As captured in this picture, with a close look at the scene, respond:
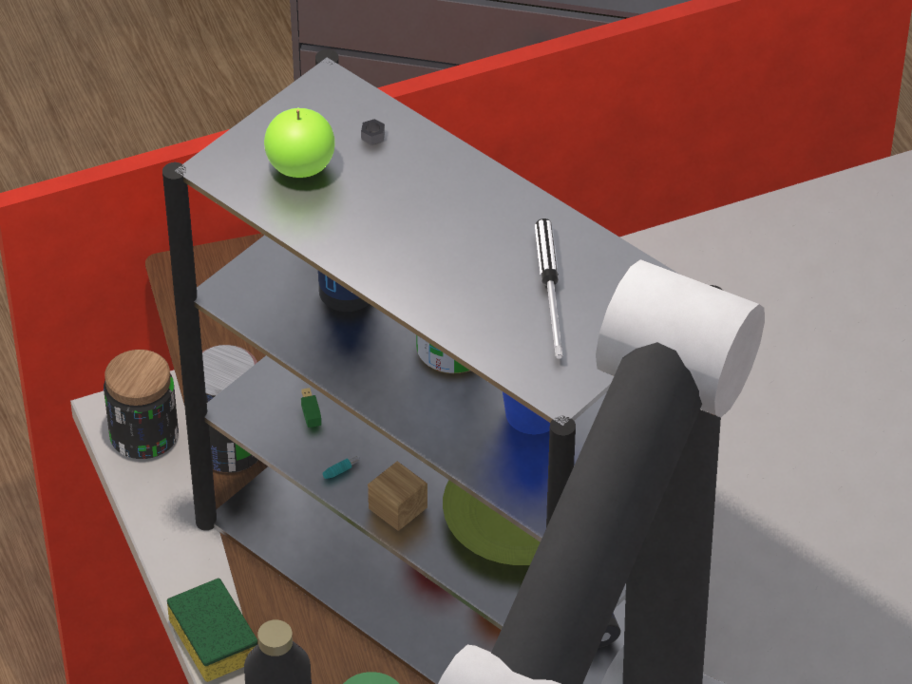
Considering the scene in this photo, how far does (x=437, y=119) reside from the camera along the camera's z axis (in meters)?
3.320

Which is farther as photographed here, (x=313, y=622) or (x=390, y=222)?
(x=313, y=622)

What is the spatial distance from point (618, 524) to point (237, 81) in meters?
2.552

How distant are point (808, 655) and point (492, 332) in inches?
22.26

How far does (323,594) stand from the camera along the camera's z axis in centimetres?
295.7

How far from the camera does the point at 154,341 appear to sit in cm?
339.1

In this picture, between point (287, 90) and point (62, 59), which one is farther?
point (62, 59)

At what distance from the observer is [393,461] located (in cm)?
286.3

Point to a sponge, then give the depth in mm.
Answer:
[212,629], 2898 mm

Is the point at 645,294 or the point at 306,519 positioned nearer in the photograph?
the point at 645,294

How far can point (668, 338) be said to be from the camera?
231.7cm

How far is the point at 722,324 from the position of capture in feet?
7.578

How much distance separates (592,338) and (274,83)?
2233 millimetres

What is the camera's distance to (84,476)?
11.490 ft

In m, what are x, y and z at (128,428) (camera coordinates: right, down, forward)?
(-0.318, 0.085, 3.041)

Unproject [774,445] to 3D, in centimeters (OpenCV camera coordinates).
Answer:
(31.6, 10.2, 309.3)

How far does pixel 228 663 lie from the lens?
9.480ft

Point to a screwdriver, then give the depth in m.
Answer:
(549, 274), 2.571 m

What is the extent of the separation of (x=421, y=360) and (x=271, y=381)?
0.790 ft
